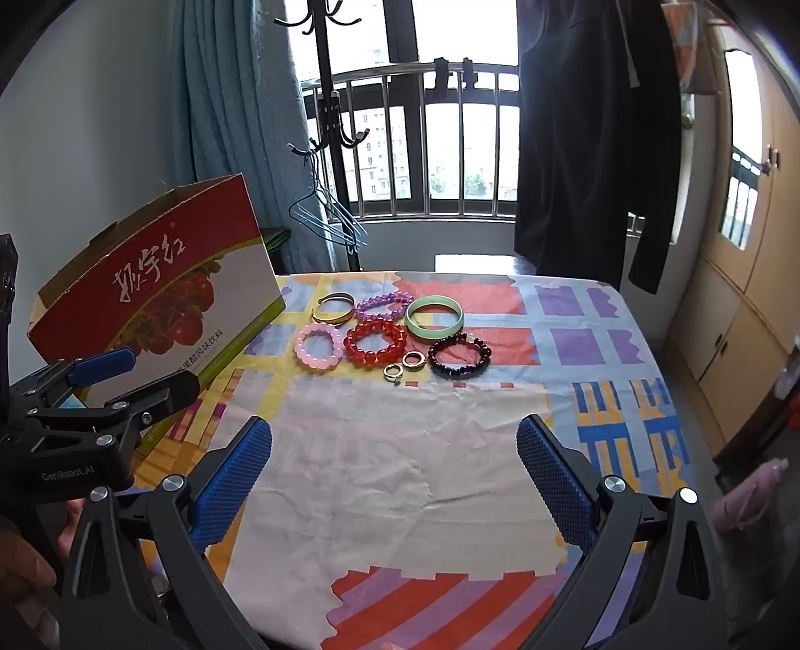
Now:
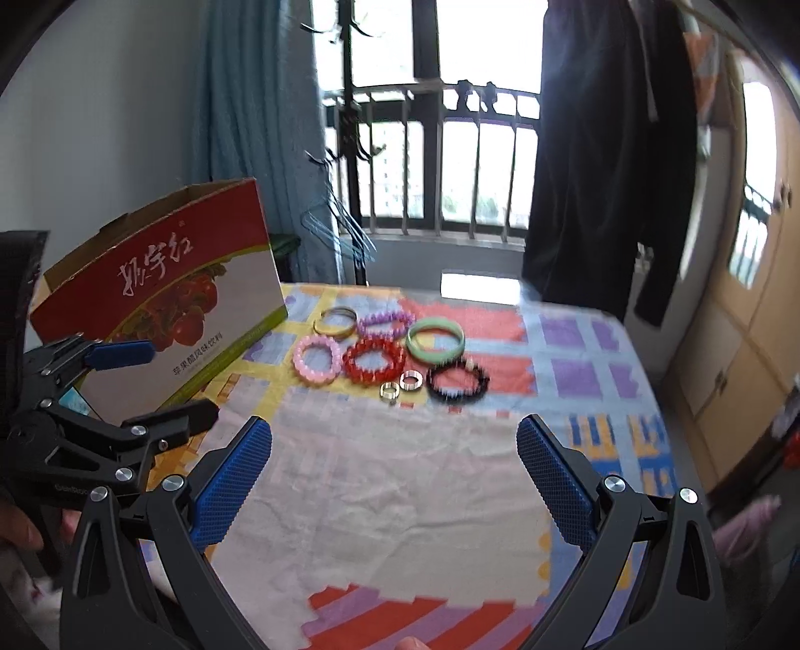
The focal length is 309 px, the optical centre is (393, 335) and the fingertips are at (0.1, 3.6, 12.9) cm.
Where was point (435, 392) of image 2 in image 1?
[438, 368]
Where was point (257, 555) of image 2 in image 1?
[275, 546]
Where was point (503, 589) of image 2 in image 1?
[522, 560]
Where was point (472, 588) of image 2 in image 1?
[491, 562]
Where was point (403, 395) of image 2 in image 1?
[407, 374]
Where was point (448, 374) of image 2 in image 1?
[450, 350]
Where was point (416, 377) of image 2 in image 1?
[418, 355]
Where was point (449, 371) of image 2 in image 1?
[451, 347]
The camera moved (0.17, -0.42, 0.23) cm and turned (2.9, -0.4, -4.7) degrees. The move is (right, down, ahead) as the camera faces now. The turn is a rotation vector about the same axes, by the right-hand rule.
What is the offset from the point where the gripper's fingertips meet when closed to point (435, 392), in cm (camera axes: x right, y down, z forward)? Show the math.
Same point in image 1: (438, 368)
Lens distortion: small
Without the rotation = (438, 368) rotated by (-2.9, 0.4, 4.7) degrees = (437, 388)
Parallax in y = 388 - 392 = -4 px, too small to triangulate
Depth ~ 32.5 cm
Right of the camera ~ 4.5 cm
Down from the camera ~ 6.2 cm
Offset = (right, down, depth) - fingertips = (4.5, 6.2, 32.5) - (0.1, 3.6, 12.9) = (4.4, 2.6, 19.6) cm
Between the fingers? no
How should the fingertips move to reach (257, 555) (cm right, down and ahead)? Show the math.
Same point in image 1: (275, 546)
Lens distortion: too large to triangulate
Depth ~ 19.2 cm
Right of the camera ~ -11.4 cm
Down from the camera ~ 18.6 cm
Offset = (right, down, depth) - fingertips = (-11.4, 18.6, 19.2) - (0.1, 3.6, 12.9) = (-11.5, 15.0, 6.3) cm
Between the fingers? no
